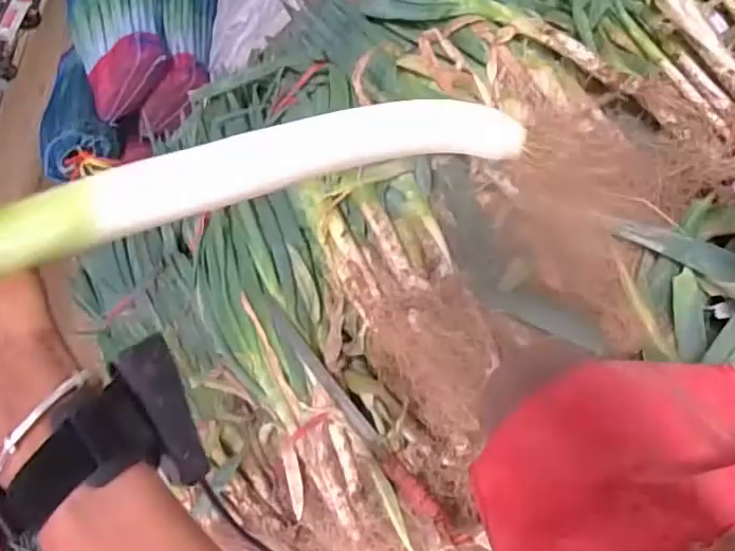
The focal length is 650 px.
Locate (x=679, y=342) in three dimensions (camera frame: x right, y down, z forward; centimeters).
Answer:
(35.6, 7.3, 68.4)

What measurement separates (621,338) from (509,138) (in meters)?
0.46

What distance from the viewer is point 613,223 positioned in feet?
2.47

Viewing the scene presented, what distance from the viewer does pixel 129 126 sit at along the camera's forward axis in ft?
6.81

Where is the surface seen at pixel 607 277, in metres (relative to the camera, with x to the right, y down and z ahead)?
(0.297, 0.000, 0.772)

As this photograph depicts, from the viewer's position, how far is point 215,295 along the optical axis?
3.906ft

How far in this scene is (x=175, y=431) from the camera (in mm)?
291

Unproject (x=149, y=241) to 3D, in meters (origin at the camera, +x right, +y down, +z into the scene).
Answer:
(-0.529, -0.094, 1.498)

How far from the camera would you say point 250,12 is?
203.6 cm

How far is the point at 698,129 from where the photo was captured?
753mm

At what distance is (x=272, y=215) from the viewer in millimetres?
1167

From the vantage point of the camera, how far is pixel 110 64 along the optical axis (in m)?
1.92

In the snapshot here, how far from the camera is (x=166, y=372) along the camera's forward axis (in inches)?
11.90
